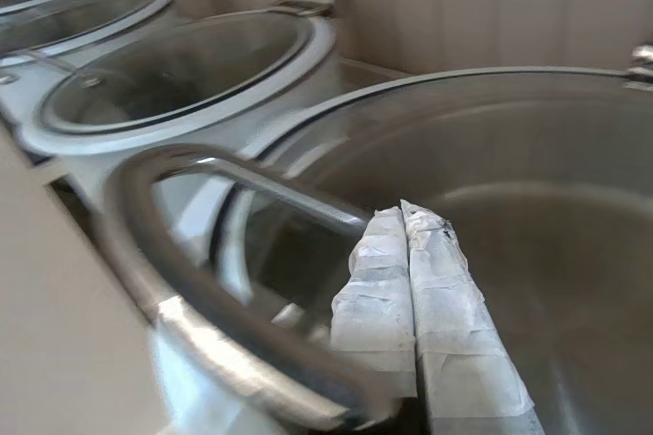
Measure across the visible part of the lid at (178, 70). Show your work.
Actual span ~ 27.9 cm
Edges: (41, 120), (310, 24)
Span in pixels = sqrt((310 - 41)**2 + (120 - 24)**2) = 286 px
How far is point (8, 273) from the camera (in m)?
0.461
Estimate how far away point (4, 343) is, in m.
0.383
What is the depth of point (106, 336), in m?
0.367
